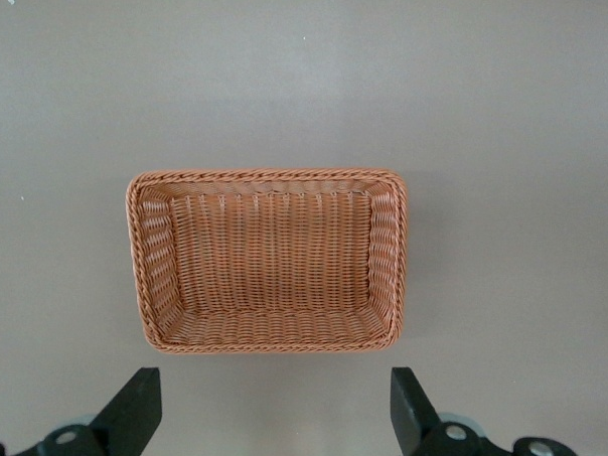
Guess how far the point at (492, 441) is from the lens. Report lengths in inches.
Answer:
That's 24.7 inches.
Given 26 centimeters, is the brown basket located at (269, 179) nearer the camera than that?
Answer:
No
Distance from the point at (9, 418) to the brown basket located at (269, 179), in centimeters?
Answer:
Roughly 56.5 centimeters.
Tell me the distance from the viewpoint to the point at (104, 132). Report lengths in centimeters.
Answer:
50.8 centimeters or so.
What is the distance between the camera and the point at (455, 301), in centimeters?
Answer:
Approximately 57.3 centimeters.
